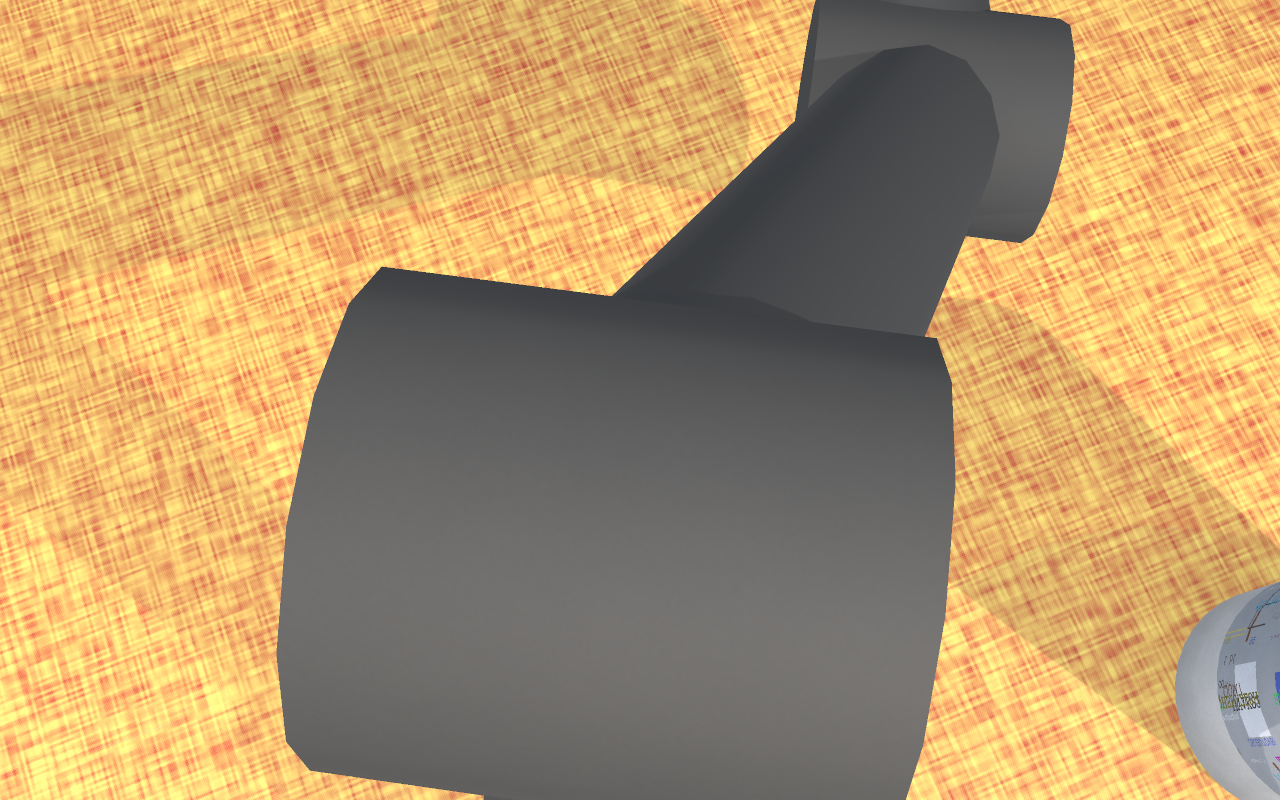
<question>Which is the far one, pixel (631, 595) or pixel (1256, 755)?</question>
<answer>Pixel (1256, 755).</answer>
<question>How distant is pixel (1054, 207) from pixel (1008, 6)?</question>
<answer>Roughly 3.9 inches.</answer>
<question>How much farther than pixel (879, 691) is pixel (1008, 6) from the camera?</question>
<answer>Roughly 18.2 inches.</answer>
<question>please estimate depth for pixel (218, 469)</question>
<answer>Roughly 21.7 inches.</answer>
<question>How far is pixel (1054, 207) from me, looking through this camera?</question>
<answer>Roughly 23.0 inches.</answer>
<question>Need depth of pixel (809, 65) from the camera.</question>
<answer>Roughly 16.0 inches.</answer>
